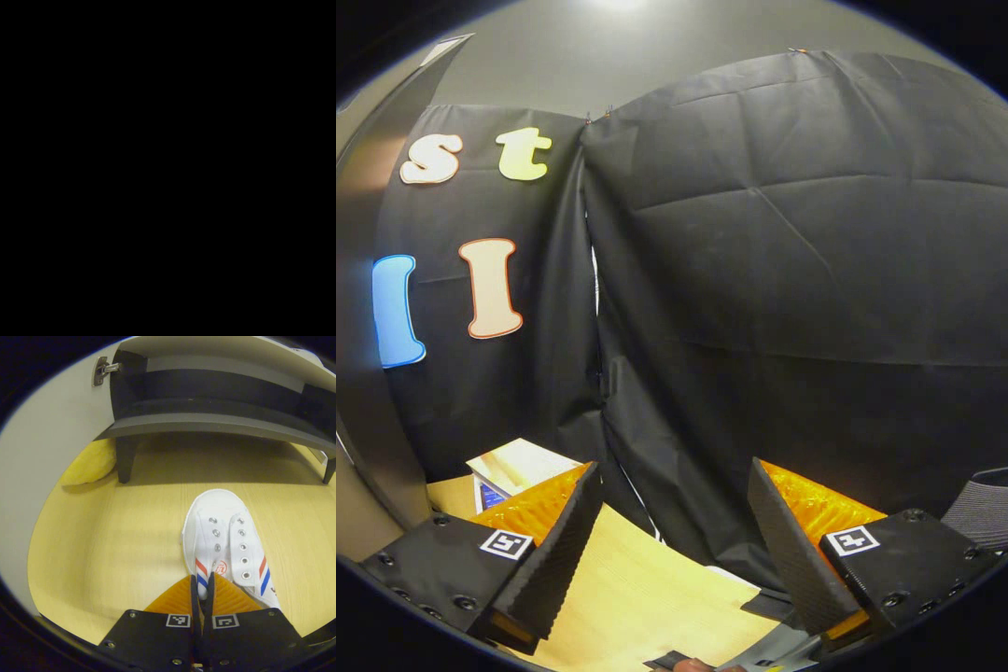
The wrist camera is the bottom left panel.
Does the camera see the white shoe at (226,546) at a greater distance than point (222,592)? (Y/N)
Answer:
Y
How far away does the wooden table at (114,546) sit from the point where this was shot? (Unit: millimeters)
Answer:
~179 mm
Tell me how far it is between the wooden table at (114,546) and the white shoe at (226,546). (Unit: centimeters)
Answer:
~14 cm
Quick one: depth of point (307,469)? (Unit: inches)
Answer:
~9 in
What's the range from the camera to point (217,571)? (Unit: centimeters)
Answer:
~12 cm
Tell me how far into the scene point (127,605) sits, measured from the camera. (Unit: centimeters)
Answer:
~13 cm
